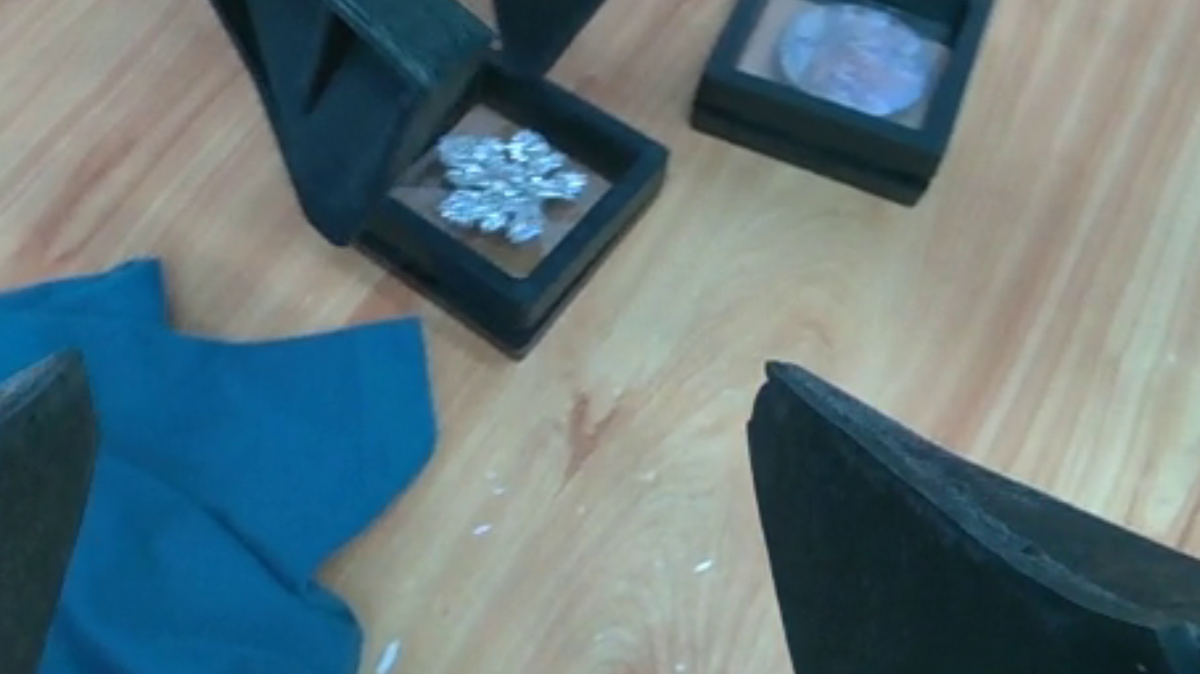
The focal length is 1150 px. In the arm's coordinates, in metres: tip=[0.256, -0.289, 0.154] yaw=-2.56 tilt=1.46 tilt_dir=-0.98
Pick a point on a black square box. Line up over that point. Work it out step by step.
Black square box: pixel (876, 146)
Going straight down, the gripper lands at: (474, 647)
Error right in the image ≈ 0.114 m
Error up in the image ≈ 0.127 m
Image right, in the arm's axes = (cos(yaw), sin(yaw)) = (cos(-2.56), sin(-2.56)) = (-0.836, -0.549)
Image up, in the arm's axes = (-sin(yaw), cos(yaw)) = (0.549, -0.836)
Move = error right · image right + error up · image up = 0.114 · (-0.836, -0.549) + 0.127 · (0.549, -0.836) = (-0.026, -0.169) m
Target = tip + move = (0.256, -0.289) + (-0.026, -0.169) = (0.230, -0.458) m
Distance to move = √((-0.026)² + (-0.169)²) = 0.171 m
Lined up before moving (within 0.02 m)? 0.171 ≥ 0.02, so no
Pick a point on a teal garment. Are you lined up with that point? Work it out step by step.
Teal garment: pixel (268, 437)
Going straight down, the gripper lands at: (474, 647)
Error right in the image ≈ -0.051 m
Error up in the image ≈ 0.050 m
Image right, in the arm's axes = (cos(yaw), sin(yaw)) = (cos(-2.56), sin(-2.56)) = (-0.836, -0.549)
Image up, in the arm's axes = (-sin(yaw), cos(yaw)) = (0.549, -0.836)
Move = error right · image right + error up · image up = -0.051 · (-0.836, -0.549) + 0.050 · (0.549, -0.836) = (0.070, -0.014) m
Target = tip + move = (0.256, -0.289) + (0.070, -0.014) = (0.326, -0.303) m
Distance to move = √(0.070² + (-0.014)²) = 0.071 m
Lined up (within 0.02 m)? 0.071 ≥ 0.02, so no
